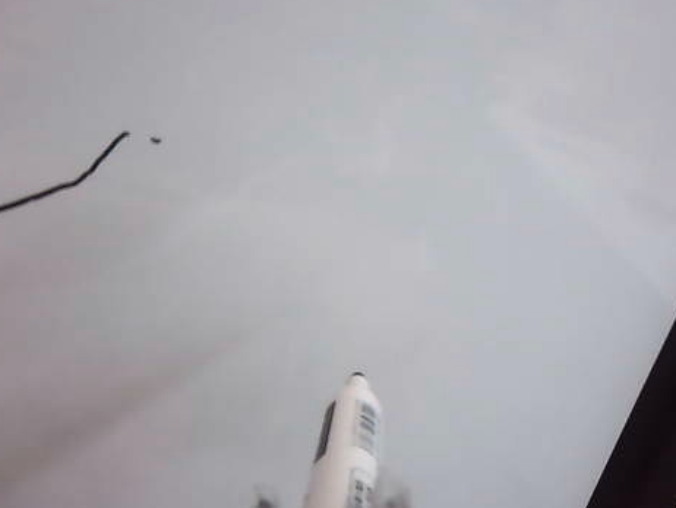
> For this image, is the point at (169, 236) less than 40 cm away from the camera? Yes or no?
Yes
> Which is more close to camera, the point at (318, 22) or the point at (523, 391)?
The point at (318, 22)
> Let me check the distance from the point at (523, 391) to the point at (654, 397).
6.0 cm
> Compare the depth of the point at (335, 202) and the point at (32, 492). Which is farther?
The point at (32, 492)
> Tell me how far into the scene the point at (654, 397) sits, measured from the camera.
30.1 cm
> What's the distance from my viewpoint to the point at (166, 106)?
27.4 cm
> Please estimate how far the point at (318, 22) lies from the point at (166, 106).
7.0 cm
